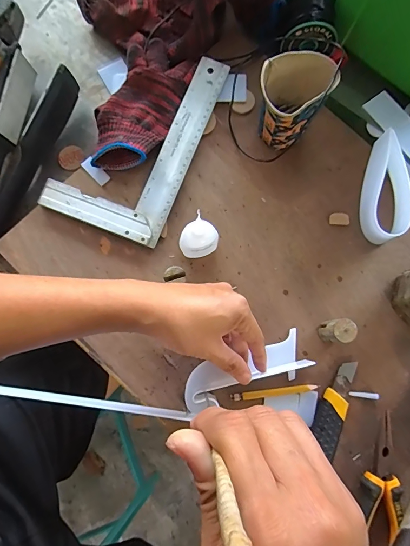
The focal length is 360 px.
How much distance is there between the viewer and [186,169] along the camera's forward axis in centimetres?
44.3

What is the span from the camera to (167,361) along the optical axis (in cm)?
41.5

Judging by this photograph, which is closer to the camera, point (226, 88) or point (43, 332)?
point (43, 332)

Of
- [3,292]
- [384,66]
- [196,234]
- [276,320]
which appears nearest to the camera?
[3,292]

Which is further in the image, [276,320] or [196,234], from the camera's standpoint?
[276,320]

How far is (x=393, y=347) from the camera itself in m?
0.418

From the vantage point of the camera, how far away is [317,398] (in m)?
0.404

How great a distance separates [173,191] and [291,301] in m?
0.194

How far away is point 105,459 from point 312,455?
1.104m

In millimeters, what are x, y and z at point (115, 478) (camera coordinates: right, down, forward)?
(-275, 631, 1098)

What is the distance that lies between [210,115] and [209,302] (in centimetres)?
26.0

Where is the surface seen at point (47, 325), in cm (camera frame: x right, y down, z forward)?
(-12.0, 4.0, 27.4)

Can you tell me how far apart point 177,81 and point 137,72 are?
2.05 inches

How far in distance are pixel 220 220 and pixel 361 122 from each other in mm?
225

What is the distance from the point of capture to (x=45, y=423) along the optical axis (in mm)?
455

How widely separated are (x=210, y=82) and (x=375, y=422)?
1.484 ft

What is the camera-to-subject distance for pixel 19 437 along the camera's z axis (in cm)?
43.1

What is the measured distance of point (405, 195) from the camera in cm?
40.2

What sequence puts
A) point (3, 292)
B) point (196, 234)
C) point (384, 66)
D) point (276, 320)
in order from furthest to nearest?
point (384, 66) > point (276, 320) > point (196, 234) > point (3, 292)

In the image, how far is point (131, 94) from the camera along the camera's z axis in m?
0.457

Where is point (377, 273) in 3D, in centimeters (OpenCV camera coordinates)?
(20.8, 0.1, 43.2)

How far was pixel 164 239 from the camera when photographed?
0.434 m

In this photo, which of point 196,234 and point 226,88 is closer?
point 196,234
